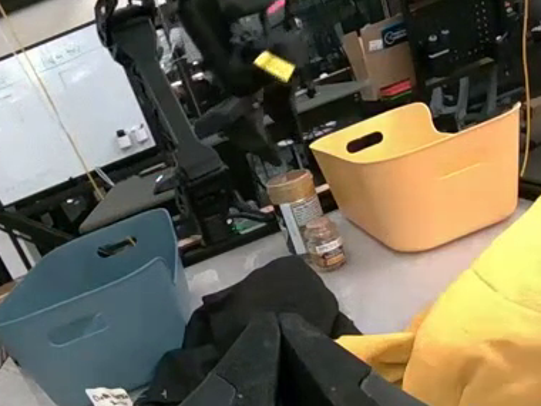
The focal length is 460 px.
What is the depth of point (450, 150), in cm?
47.2
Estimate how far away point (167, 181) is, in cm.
121.6
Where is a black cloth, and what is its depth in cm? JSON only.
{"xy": [281, 288], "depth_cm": 44.0}
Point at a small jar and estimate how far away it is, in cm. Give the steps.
Location: (322, 235)
Edge pixels: (318, 218), (329, 270)
Size in pixels = √((329 − 318)² + (270 − 218)²) = 53 px
Real size ≈ 6.4 cm
Depth = focal length × real size / size in pixels = 460 × 6.4 / 53 = 55.5 cm
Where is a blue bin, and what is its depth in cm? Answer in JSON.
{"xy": [88, 321], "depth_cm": 46.9}
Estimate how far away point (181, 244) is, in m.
0.80
